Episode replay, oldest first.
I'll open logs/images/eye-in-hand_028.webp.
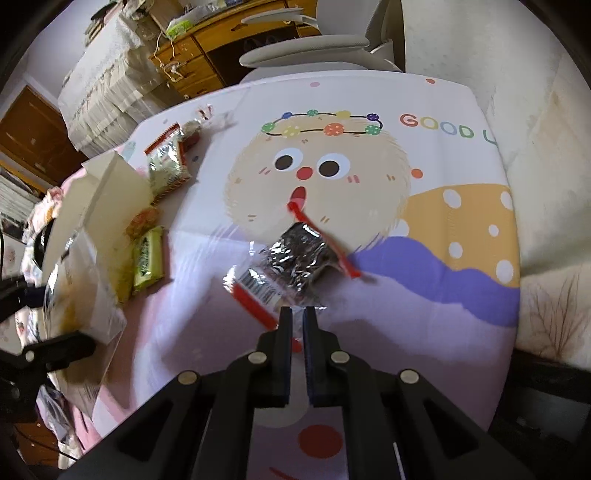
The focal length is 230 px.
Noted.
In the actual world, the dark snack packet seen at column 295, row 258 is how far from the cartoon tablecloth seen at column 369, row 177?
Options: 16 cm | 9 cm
9 cm
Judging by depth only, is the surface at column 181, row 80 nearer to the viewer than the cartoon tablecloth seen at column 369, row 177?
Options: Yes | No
No
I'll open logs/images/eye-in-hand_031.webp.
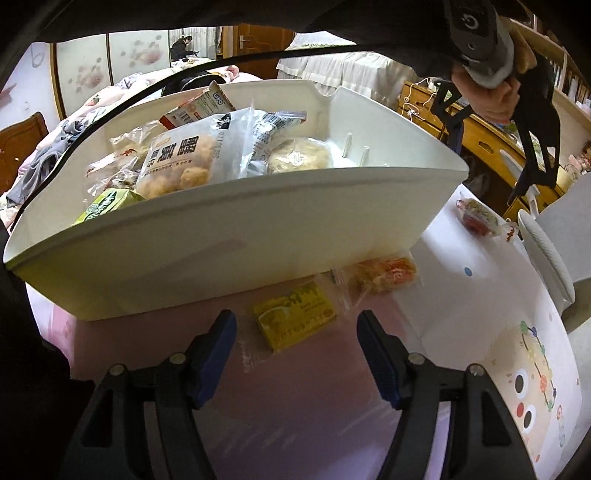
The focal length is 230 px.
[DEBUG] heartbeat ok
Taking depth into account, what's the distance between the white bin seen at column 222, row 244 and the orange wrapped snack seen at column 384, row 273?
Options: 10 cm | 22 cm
10 cm
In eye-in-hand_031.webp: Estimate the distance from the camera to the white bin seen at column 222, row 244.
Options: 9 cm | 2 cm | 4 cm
9 cm
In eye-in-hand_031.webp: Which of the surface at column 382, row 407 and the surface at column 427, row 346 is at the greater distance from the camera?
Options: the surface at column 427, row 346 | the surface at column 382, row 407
the surface at column 427, row 346
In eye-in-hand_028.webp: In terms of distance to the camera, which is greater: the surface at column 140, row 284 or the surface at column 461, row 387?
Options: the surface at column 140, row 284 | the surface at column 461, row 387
the surface at column 140, row 284
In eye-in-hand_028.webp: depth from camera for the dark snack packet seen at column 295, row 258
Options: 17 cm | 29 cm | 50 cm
17 cm
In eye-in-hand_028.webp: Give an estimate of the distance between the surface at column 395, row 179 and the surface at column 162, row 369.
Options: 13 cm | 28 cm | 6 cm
28 cm
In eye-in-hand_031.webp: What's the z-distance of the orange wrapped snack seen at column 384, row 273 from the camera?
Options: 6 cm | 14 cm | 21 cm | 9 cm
14 cm
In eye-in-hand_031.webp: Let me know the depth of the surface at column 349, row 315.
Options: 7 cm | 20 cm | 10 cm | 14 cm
14 cm
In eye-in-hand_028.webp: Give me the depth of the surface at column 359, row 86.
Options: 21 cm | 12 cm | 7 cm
21 cm
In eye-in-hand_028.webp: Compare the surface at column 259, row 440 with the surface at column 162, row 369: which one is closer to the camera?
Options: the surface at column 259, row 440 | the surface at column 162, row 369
the surface at column 259, row 440
